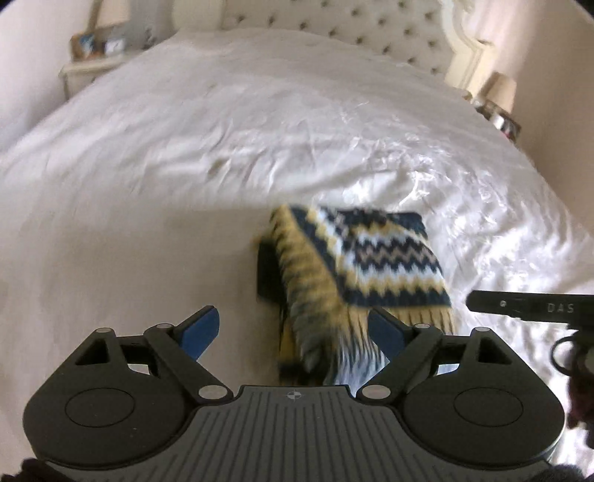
How far away from the viewer does the spot at pixel (209, 168) sit? I need it in cm. Answer: 34.5 centimetres
which one is more distant the spot at pixel (77, 160) or the spot at pixel (86, 348) Answer: the spot at pixel (77, 160)
What's the difference between how far the spot at pixel (325, 55) is and how far the spot at pixel (449, 276) is from the camera? I need it in cm. Answer: 56.6 centimetres
Which of the two, the spot at pixel (467, 63) or the spot at pixel (206, 412), is further from the camera? Answer: the spot at pixel (467, 63)
distance the spot at pixel (209, 168) and the spot at pixel (449, 276)
I need it in cm. Answer: 35.2 centimetres
